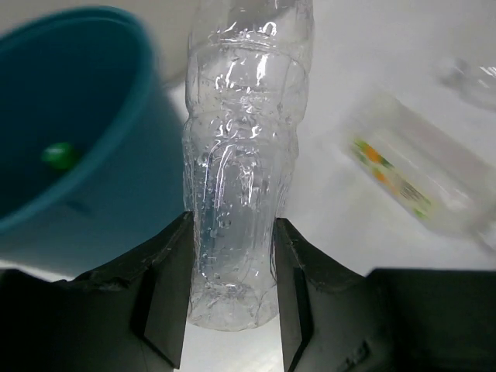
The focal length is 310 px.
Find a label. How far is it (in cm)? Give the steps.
Pixel: (408, 197)
Opposite edges: (352, 144), (429, 214)
Size in the image = √((429 - 352)² + (214 - 144)²) = 104 px
Real size ≈ 13.9 cm
Distance = focal length × real size / size in the image = 310 × 13.9 / 104 = 41.4 cm
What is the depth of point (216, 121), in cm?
18.7
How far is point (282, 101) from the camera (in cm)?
18.7
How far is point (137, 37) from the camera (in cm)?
25.0
